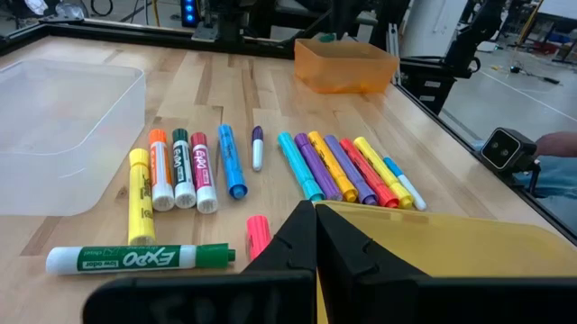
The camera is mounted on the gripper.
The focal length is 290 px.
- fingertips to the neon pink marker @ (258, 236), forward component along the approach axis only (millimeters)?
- Roughly 104 mm
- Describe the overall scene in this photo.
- Colourful markers are laid out on a table, with a black gripper reaching in from the bottom edge. Several plastic containers sit around them, including a translucent one on the left and an orange one toward the back. Robotic equipment and a grey floor are visible in the background.
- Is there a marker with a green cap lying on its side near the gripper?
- Yes, a white marker with a green cap and a green label lies near the gripper.
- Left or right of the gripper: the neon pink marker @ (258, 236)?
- Left
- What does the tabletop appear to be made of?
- Light-coloured wood
